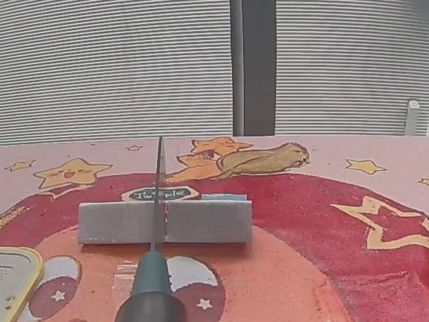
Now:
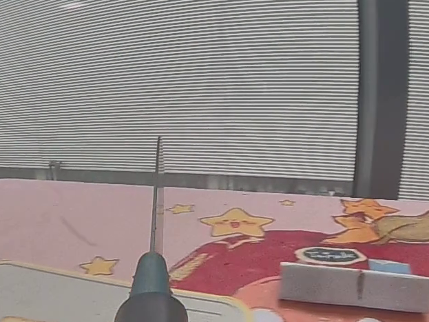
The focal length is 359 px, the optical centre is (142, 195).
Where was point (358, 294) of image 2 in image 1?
[164, 229]
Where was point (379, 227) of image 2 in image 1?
[225, 163]
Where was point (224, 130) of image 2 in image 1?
[96, 89]
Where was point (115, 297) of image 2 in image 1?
out of view
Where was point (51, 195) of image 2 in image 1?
out of view
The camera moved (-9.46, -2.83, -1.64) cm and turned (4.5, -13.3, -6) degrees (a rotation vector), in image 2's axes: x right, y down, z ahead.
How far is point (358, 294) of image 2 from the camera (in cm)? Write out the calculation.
Same point in image 1: (164, 229)
Lens distortion: too large to triangulate
Depth by eye ≈ 23.4 cm
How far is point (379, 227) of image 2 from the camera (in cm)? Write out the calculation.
Same point in image 1: (225, 163)
Lens distortion: too large to triangulate
Depth by eye ≈ 35.4 cm
